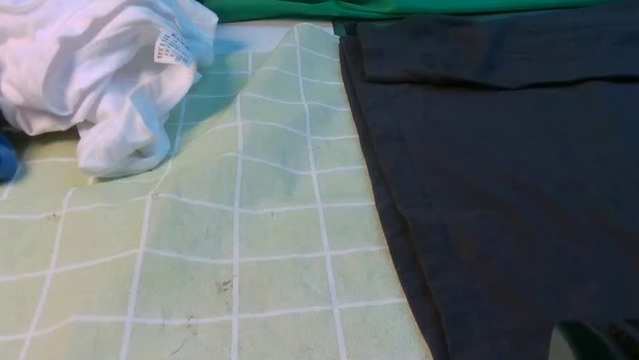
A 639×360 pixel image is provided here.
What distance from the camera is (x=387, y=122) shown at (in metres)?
0.445

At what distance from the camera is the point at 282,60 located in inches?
19.81

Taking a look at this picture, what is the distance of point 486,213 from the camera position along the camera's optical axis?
0.360 meters

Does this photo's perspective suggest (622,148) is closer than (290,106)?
Yes

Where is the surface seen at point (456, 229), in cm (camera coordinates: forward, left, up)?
(34.9, -7.4, -2.7)

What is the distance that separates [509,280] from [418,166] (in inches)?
4.16

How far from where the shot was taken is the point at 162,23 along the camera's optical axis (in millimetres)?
429

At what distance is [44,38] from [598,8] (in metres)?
0.465

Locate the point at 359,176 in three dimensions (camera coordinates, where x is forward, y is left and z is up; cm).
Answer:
(39.6, -2.4, 0.2)

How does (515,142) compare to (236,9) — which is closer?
(515,142)

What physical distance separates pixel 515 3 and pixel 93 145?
40.2cm

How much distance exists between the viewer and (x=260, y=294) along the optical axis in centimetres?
31.5

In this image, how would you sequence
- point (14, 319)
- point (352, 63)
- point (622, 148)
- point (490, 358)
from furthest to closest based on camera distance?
point (352, 63), point (622, 148), point (14, 319), point (490, 358)

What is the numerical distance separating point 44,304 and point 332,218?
0.150 metres

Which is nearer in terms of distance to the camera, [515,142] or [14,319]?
[14,319]

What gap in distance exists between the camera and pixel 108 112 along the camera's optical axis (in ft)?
1.357

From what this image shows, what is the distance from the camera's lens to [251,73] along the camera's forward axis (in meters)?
0.521

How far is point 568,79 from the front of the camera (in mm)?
480

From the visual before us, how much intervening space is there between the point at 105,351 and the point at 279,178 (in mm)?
146

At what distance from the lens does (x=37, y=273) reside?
328 millimetres

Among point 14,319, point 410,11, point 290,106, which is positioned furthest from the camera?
point 410,11

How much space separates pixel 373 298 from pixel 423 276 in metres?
0.029

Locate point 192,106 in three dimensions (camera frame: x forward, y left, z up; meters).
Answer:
(0.479, 0.091, 0.053)
